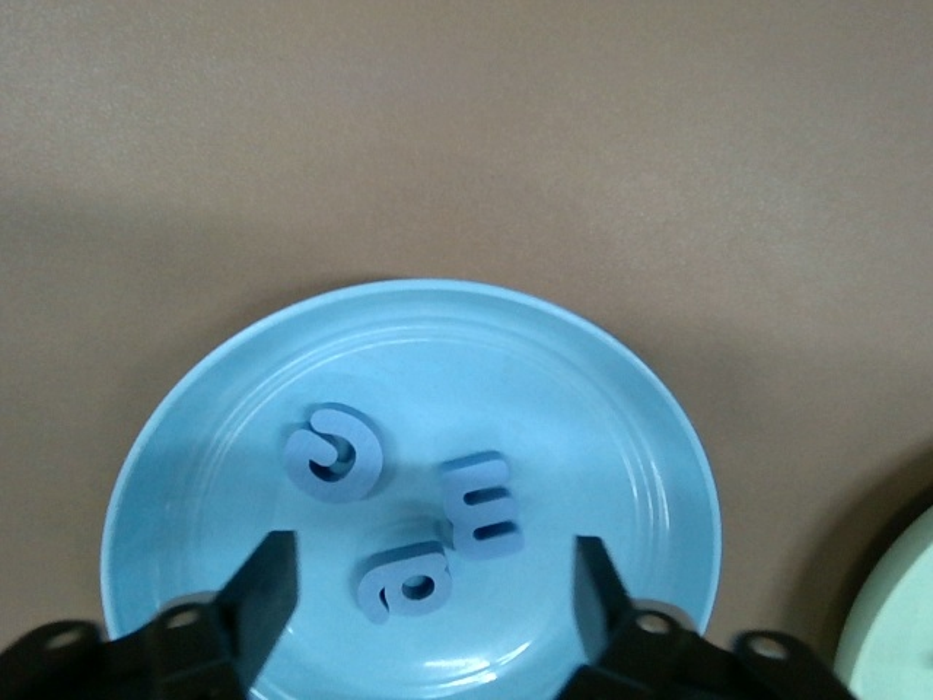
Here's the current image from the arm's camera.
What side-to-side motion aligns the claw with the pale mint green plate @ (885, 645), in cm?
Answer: 17.7cm right
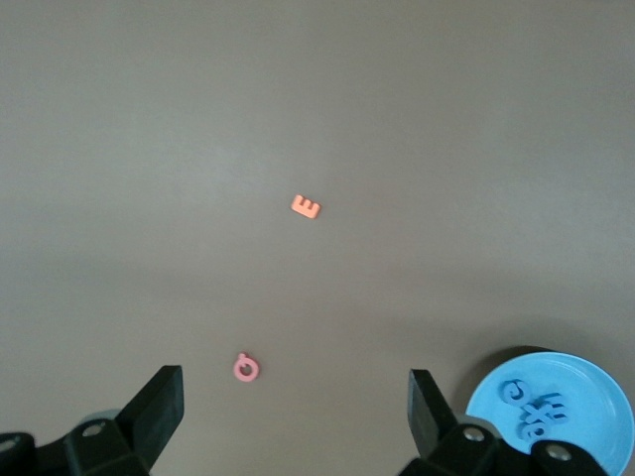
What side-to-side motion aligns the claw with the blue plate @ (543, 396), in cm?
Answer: 29.0cm right
